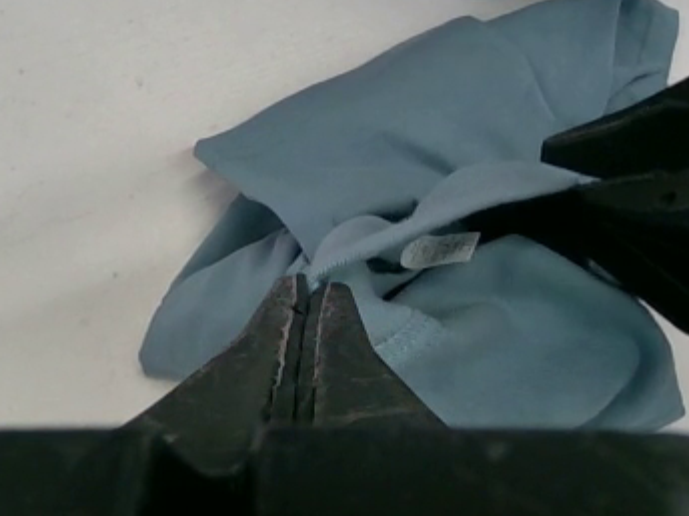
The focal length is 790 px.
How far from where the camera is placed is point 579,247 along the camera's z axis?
27.5 cm

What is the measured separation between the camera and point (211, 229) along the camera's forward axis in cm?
44.8

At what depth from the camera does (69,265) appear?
443 millimetres

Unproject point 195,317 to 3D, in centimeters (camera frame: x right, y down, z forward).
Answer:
(-7.8, 3.0, 41.4)

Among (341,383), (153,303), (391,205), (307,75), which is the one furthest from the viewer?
(307,75)

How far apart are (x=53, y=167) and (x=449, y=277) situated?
0.930 feet

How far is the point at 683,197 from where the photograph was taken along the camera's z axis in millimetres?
218

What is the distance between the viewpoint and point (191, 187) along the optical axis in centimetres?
46.0

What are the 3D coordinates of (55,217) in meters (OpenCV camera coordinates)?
(-0.165, -0.024, 0.447)

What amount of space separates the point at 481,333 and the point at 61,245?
277mm

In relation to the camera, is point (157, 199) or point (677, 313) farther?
point (157, 199)

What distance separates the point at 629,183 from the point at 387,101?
211 millimetres

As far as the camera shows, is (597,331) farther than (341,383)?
Yes

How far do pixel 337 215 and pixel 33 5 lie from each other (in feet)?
0.793

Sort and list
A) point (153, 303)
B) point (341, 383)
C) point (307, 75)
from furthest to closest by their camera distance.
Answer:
point (307, 75)
point (153, 303)
point (341, 383)

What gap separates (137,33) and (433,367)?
32.5 cm

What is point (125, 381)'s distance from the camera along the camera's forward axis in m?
0.433

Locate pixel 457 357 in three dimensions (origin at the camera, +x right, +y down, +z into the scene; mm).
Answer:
(36, 32, 255)

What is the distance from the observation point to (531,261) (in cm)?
27.4

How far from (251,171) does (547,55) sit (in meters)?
0.188

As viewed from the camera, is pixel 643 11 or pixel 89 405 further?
pixel 643 11

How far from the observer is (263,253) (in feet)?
1.349

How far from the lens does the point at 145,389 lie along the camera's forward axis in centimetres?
43.4
